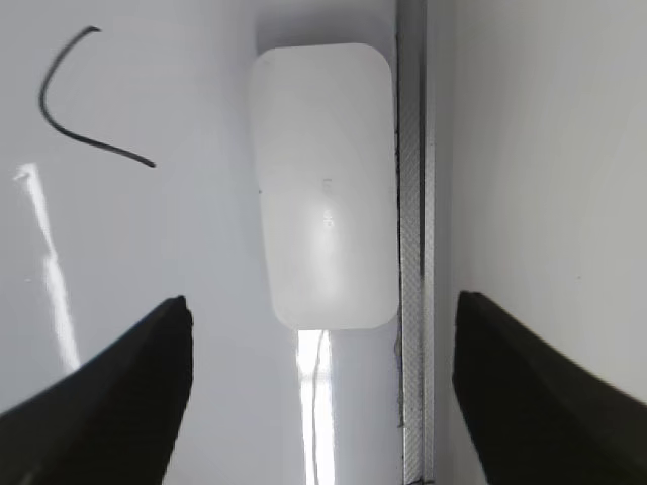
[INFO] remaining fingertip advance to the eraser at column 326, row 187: 11.3cm
